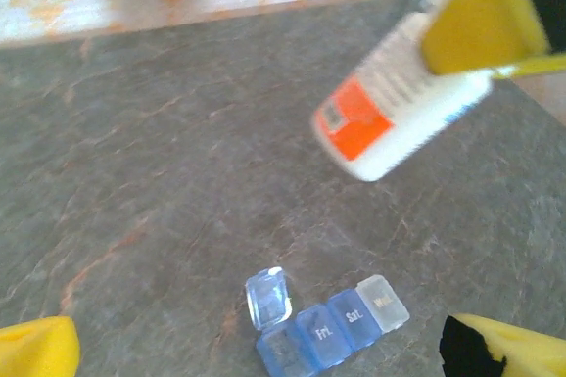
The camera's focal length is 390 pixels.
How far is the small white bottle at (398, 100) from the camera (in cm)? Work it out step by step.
Physical size ≈ 4.2 cm
Edges: (360, 64), (434, 134)
Size in the image = sqrt((434 - 360)^2 + (134 - 64)^2) = 102 px
Distance = focal length * physical size / size in the image = 390 * 4.2 / 102 = 16.1 cm
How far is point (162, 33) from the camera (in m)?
0.453
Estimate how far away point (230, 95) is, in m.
0.417
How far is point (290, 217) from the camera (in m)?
0.342
